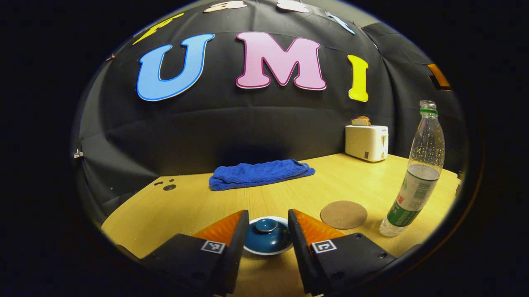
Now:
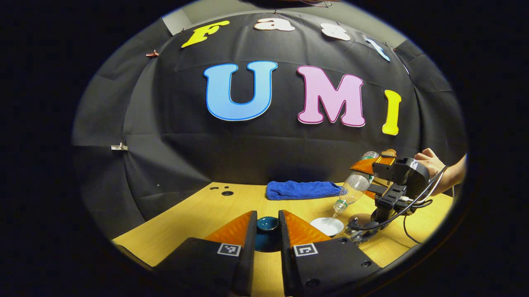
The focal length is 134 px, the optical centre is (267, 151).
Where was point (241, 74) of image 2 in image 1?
[174, 51]
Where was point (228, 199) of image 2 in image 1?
[169, 193]
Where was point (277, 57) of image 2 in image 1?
[216, 29]
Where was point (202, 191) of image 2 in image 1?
[145, 188]
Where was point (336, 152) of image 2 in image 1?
[292, 122]
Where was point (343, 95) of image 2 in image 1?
[295, 56]
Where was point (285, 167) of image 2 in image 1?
[231, 147]
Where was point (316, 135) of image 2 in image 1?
[263, 101]
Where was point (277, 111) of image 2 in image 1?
[211, 80]
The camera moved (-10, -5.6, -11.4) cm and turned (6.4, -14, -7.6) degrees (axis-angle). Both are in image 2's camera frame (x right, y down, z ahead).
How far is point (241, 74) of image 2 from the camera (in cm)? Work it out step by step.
Match in image 1: (174, 51)
Lens distortion: too large to triangulate
Depth by eye: about 47.9 cm
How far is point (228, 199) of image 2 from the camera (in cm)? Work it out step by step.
Match in image 1: (169, 193)
Lens distortion: too large to triangulate
Depth by eye: about 48.7 cm
